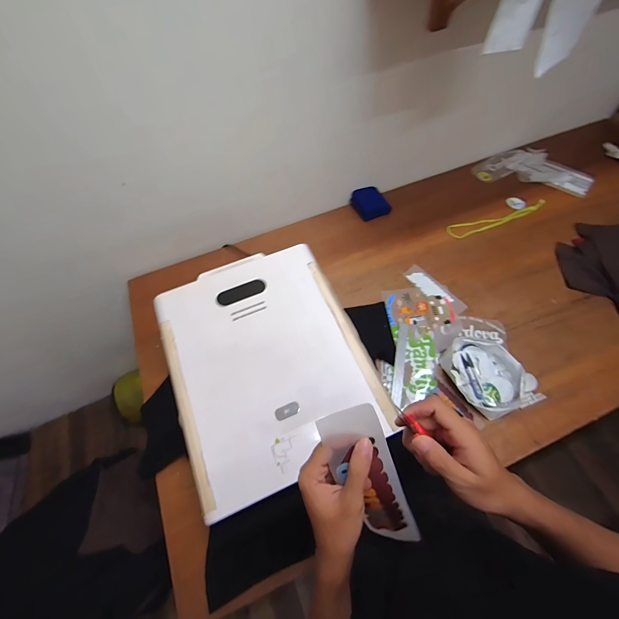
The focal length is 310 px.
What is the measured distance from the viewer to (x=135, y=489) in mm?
923

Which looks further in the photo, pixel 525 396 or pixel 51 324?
pixel 51 324

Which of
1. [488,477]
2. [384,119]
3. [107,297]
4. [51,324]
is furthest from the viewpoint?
[107,297]

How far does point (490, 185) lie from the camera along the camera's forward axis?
3.784 ft

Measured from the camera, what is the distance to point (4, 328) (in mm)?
1463

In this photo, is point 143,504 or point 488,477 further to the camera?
point 143,504

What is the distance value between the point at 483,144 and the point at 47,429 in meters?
2.299

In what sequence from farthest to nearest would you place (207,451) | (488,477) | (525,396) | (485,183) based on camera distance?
(485,183) → (525,396) → (207,451) → (488,477)

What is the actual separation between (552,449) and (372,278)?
47.04 inches

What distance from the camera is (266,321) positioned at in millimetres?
735

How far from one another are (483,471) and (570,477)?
4.950ft

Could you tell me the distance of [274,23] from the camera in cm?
86.1

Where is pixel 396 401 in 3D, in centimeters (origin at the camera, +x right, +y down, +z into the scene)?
(21.8, 23.0, 78.9)

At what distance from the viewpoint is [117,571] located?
2.802 feet

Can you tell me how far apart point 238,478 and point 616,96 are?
1.858 meters

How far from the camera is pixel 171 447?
800mm

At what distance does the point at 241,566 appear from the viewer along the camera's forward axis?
62.7 centimetres

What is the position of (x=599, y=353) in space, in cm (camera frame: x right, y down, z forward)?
(77.7, 11.7, 83.9)

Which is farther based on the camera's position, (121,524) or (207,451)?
(121,524)

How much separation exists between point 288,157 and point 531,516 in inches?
42.66

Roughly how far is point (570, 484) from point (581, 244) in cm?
102.3

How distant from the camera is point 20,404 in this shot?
1.559 m

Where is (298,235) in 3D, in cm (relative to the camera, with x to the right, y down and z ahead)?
(-3.9, -26.3, 112.0)
